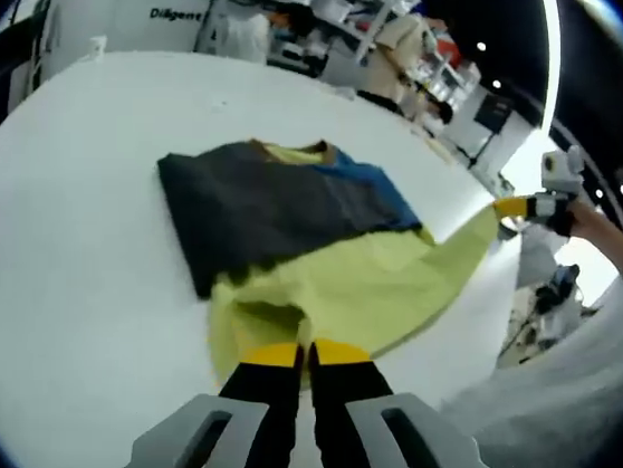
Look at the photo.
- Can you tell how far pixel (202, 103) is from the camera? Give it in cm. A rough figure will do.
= 26
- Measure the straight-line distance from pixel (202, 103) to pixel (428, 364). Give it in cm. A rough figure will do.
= 38
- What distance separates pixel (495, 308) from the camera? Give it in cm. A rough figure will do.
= 20
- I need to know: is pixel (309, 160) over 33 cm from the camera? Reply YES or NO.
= NO
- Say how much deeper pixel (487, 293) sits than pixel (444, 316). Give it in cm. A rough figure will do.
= 3
